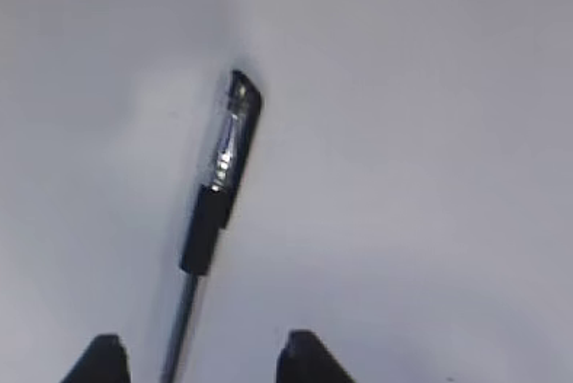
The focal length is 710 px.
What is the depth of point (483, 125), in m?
0.235
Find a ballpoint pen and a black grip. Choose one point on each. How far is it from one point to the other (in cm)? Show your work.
Ballpoint pen: at (220, 184), depth ≈ 23.2 cm
Black grip: at (210, 210), depth ≈ 23.4 cm
Gap in the image plane ≈ 0.9 cm
Depth gap = 23.4 - 23.2 = 0.2 cm
Straight-line distance = √(gap in the image plane² + depth gap²) = √(0.9² + 0.2²) = 0.9 cm
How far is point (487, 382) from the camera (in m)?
0.258
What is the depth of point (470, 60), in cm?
23.0
